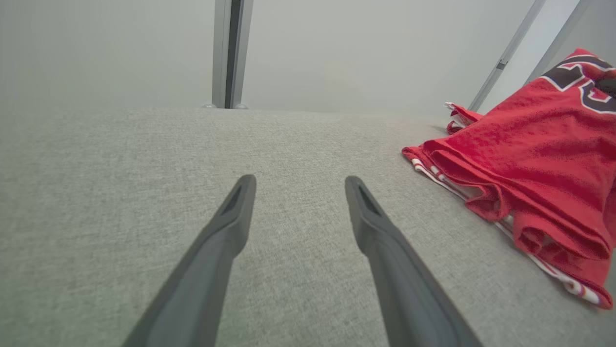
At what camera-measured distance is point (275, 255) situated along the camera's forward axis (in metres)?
0.128

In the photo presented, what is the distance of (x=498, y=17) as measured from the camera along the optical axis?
2.577ft

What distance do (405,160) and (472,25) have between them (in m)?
0.838

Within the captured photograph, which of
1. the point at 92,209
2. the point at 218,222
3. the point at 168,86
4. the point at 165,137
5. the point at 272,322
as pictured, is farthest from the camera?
the point at 168,86

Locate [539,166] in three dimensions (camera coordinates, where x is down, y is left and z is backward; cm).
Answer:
(-0.6, -19.1, -18.8)

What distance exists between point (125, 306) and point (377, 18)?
729 millimetres

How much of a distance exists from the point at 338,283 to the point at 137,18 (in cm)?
53.1

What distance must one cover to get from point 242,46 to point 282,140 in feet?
1.275

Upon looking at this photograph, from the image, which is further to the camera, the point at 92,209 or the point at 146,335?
the point at 92,209

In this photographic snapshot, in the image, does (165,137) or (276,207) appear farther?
(165,137)

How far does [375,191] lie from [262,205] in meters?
0.093

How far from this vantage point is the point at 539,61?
2.888 ft

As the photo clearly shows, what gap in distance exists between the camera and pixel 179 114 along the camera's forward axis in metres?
0.241

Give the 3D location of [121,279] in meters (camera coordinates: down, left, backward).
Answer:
(0.046, 0.081, -0.102)

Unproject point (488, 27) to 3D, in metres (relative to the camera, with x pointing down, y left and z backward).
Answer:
(-0.521, -0.645, -0.797)

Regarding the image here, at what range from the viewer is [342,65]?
0.643m

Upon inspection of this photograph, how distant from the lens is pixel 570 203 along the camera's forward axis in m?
0.168

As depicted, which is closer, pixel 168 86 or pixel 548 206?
pixel 548 206

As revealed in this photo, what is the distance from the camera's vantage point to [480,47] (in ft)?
2.767

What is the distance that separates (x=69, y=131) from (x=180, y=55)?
0.355m

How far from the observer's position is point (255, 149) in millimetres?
208

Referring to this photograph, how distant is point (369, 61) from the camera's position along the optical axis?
67.4cm

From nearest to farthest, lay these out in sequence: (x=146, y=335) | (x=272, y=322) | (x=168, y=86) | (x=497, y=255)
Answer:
(x=146, y=335)
(x=272, y=322)
(x=497, y=255)
(x=168, y=86)
